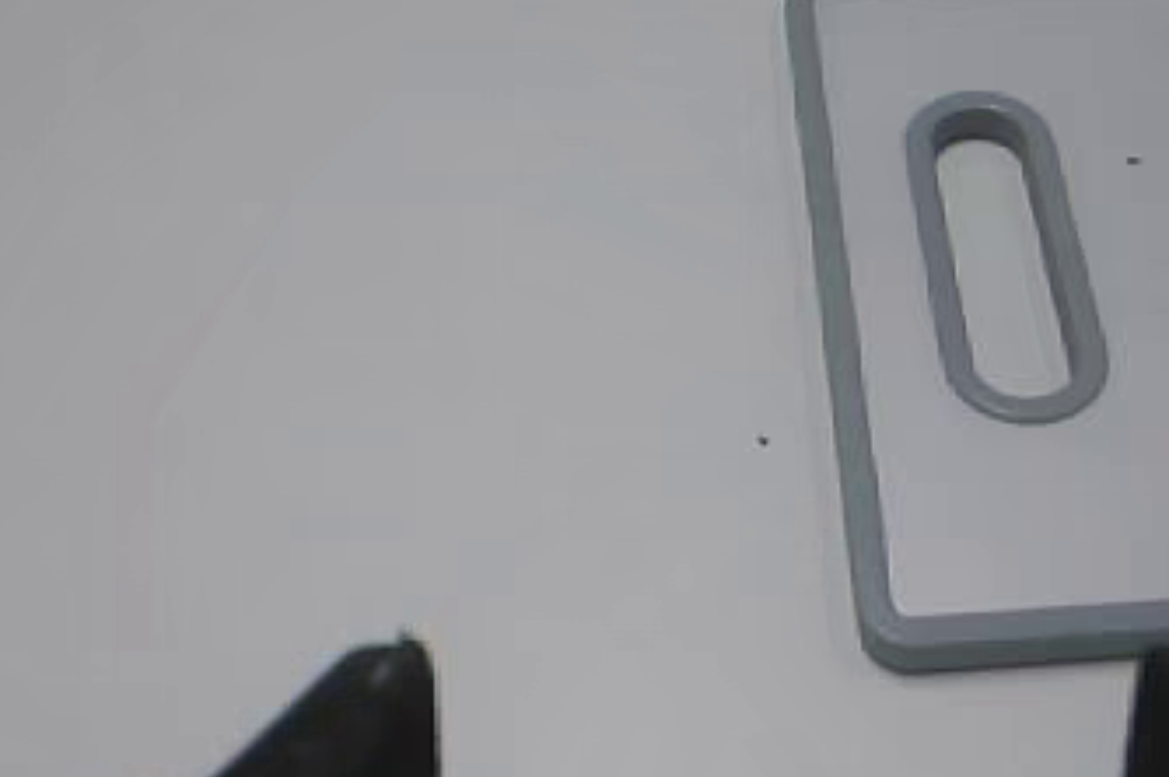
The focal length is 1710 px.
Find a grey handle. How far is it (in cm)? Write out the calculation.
Location: (967, 117)
Edge pixels: (930, 276), (1076, 240)
Apparent size = √((1076 − 930)² + (276 − 240)²) = 150 px
Physical size ≈ 3.8 cm
Depth = focal length × physical size ÷ apparent size = 1710 × 3.8 ÷ 150 = 43.3 cm
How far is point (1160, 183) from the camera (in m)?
0.445
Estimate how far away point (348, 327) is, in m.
0.432
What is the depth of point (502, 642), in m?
0.374
